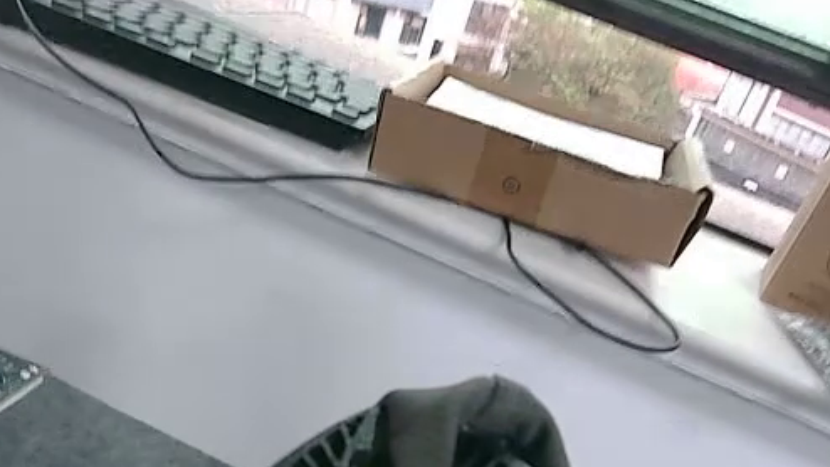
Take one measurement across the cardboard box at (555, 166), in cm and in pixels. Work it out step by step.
Physical size ≈ 26.3 cm
Endpoints: (381, 109), (705, 215)
Size in the image = √((705 − 381)² + (215 − 109)²) = 341 px
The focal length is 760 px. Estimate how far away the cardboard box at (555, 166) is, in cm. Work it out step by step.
Depth = focal length × physical size / size in the image = 760 × 26.3 / 341 = 58.6 cm
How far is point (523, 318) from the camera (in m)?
0.541
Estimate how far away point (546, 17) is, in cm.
83.2
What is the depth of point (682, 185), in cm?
60.4
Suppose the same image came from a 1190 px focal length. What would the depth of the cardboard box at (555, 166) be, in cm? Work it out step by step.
Depth = focal length × physical size / size in the image = 1190 × 26.3 / 341 = 91.8 cm
